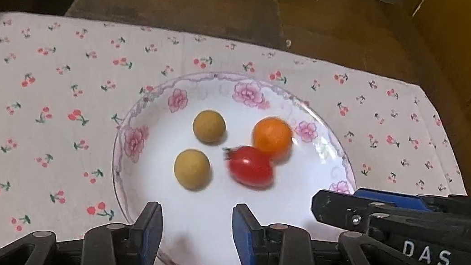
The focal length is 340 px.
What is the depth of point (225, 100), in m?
0.301
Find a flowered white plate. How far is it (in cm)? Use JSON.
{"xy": [197, 245], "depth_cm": 22.8}
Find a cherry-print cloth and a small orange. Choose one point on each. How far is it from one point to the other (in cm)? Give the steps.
Cherry-print cloth: at (6, 151), depth ~ 24.2 cm
Small orange: at (272, 133), depth ~ 26.3 cm
Gap across the image ~ 21.5 cm
Depth gap = 26.3 - 24.2 = 2.1 cm
Total distance = sqrt(gap across the image**2 + depth gap**2) = sqrt(21.5**2 + 2.1**2) = 21.6 cm
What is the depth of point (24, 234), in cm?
21.0
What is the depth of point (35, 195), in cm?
22.9
